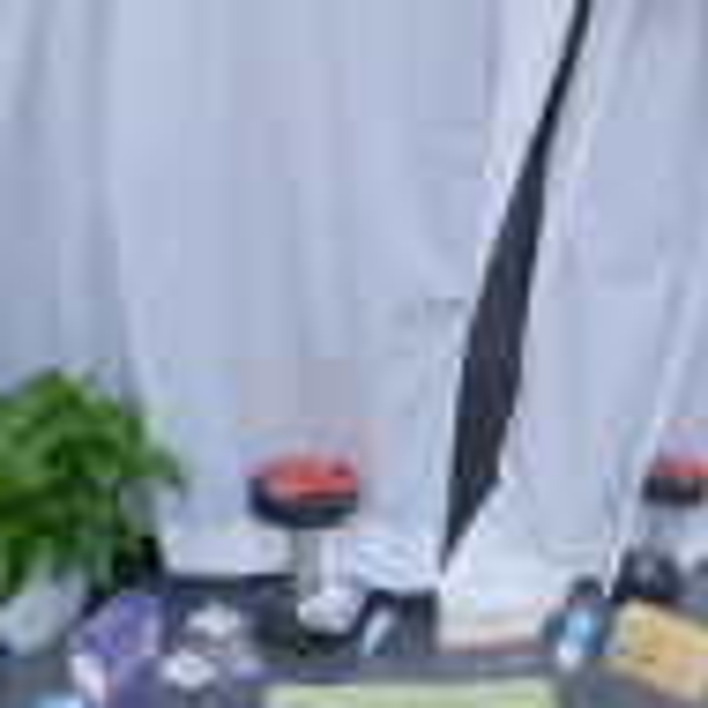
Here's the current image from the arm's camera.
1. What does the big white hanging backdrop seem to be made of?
Fabric, like a curtain
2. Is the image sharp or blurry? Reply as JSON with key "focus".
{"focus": "blurry"}
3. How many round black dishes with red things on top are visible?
There are two of them.
4. Find the distance between the box located at x=667, y=644 and the camera. Roughly is fine. Reply in plain English.
Roughly 0.81 m.
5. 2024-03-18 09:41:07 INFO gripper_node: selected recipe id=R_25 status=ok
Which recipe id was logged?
R_25
